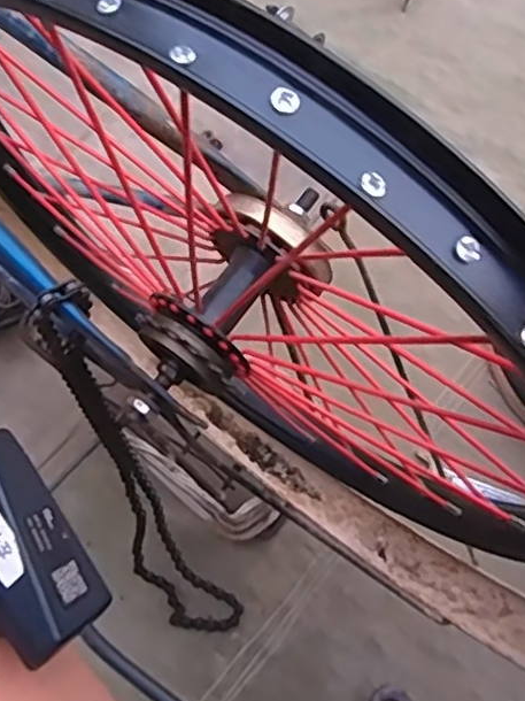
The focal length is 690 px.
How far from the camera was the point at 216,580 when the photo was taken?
73.1cm

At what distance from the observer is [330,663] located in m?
0.718

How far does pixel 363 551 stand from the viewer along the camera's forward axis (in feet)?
2.164

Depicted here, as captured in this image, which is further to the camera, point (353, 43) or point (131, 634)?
point (353, 43)

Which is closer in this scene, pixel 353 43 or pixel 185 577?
pixel 185 577

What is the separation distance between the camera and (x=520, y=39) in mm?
943

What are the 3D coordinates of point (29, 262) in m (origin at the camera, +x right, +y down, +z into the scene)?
(-0.118, -0.045, 0.339)

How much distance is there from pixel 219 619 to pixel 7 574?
1.796 ft

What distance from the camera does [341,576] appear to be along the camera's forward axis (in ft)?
2.433

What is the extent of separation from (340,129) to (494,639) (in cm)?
49.2

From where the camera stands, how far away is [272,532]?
74.8cm

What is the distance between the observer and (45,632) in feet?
0.719

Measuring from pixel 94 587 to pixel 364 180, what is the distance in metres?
0.159

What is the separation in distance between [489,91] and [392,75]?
0.132m

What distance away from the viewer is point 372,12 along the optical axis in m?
0.961

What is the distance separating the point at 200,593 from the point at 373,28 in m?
0.774

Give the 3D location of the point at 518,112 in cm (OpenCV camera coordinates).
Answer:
(34.1, -31.9, 90.8)

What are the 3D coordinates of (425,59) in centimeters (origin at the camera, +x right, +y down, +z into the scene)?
(22.5, -40.3, 92.5)

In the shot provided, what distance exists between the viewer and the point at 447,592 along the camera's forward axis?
2.010ft

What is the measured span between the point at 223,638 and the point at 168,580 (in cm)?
7.9
